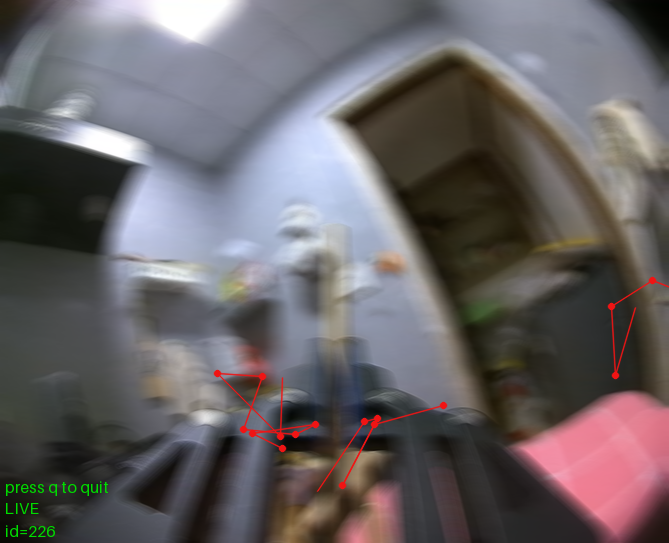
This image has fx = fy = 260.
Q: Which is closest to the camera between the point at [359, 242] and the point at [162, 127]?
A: the point at [359, 242]
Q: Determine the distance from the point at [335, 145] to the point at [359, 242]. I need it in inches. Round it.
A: approx. 17 inches
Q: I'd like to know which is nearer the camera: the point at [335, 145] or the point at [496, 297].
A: the point at [335, 145]
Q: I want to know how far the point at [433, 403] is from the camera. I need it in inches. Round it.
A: approx. 25 inches
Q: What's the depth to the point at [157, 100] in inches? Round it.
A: approx. 32 inches
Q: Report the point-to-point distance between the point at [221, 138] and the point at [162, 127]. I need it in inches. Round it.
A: approx. 15 inches
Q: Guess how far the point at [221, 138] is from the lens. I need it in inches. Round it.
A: approx. 48 inches
